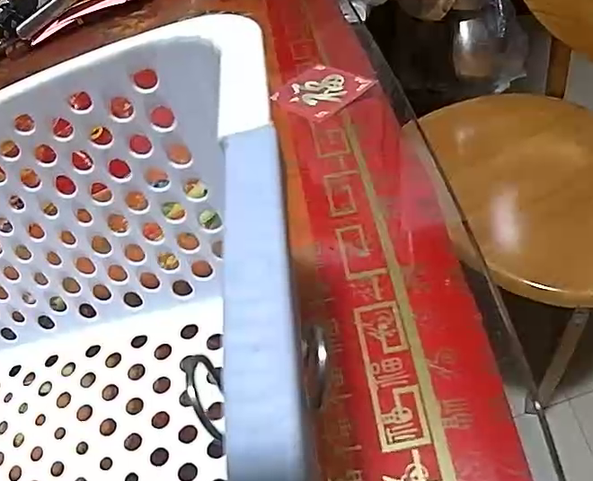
### What distance separates the spot at (489, 249) from the camera?
The camera is 26.9 inches from the spot at (489, 249).

### Between the spot at (575, 109) and the spot at (576, 36), which is at greater depth?
The spot at (575, 109), it's more distant.

### Straight-line distance, the spot at (579, 52) to the spot at (575, 109)?
About 4.8 inches.

### Depth to the spot at (450, 90), please.
37.3 inches from the camera.

